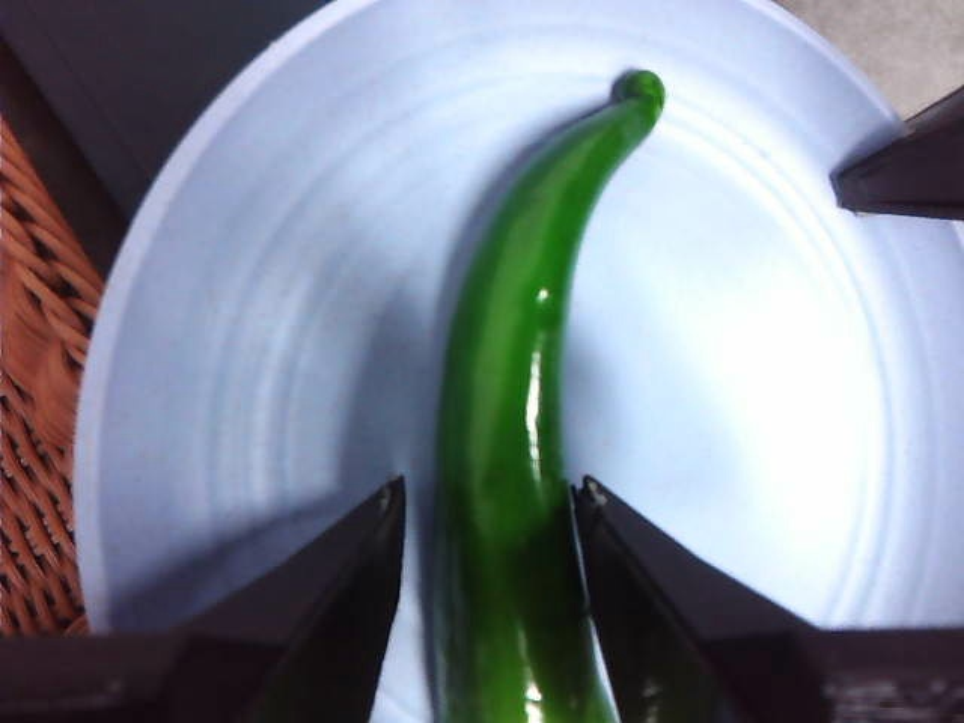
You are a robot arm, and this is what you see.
Projected onto the approach axis, the distance from the fingertips to the plate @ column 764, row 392 comes to 54 mm.
The lateral offset of the plate from the gripper fingertips is 72 mm right.
The lateral and vertical move bringing the gripper in line with the green pepper is 4 mm right and 14 mm down.
